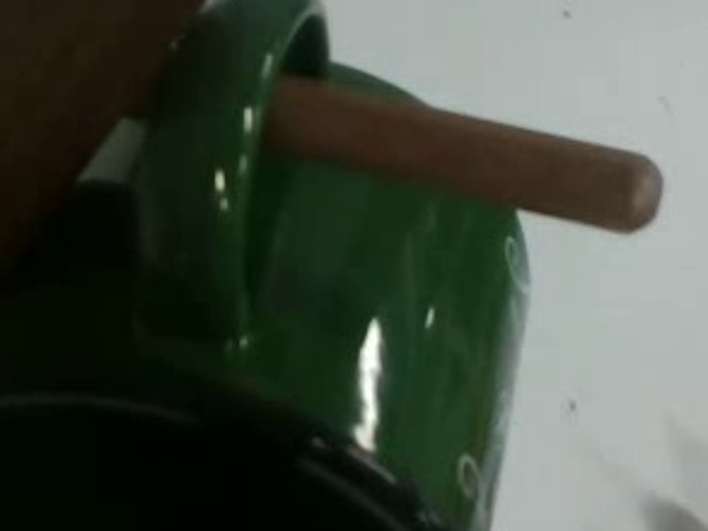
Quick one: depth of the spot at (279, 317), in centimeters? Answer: 17.6
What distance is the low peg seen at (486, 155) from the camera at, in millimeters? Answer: 162
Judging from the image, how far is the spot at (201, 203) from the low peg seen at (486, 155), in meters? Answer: 0.032
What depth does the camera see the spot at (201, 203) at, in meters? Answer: 0.161
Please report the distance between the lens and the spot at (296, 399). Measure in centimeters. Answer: 17.2
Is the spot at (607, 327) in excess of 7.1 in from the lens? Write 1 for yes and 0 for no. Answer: 1
